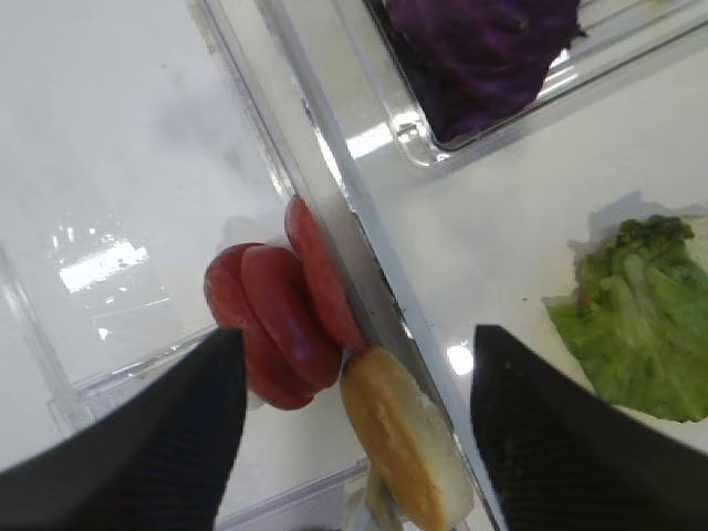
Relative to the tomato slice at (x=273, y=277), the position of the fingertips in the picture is lower.
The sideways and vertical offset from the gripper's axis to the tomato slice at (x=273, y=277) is 3.5 centimeters to the left and 3.1 centimeters down.
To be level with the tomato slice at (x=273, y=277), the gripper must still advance 11.2 centimeters.
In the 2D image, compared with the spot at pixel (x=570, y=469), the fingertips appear higher.
